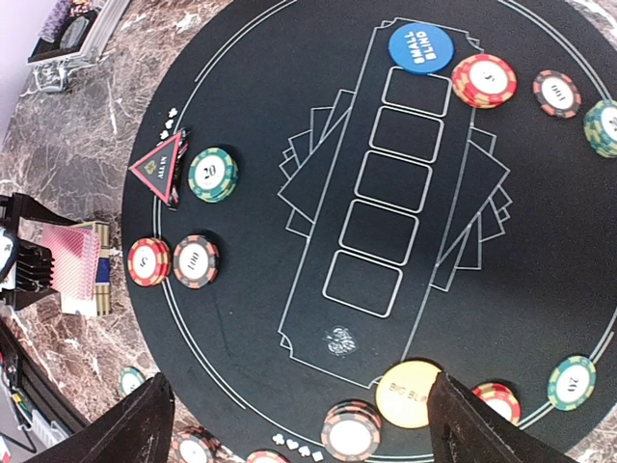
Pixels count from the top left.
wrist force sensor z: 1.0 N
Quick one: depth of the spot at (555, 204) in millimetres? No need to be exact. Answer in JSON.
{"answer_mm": 176}
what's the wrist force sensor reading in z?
The wrist force sensor reads 1.0 N in z.
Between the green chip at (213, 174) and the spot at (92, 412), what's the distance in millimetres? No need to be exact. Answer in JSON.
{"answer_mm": 301}
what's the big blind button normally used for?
marking who posts the big blind in poker
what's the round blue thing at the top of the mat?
small blind button
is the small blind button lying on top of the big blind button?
no, they're apart
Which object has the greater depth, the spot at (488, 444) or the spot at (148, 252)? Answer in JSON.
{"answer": "spot at (148, 252)"}
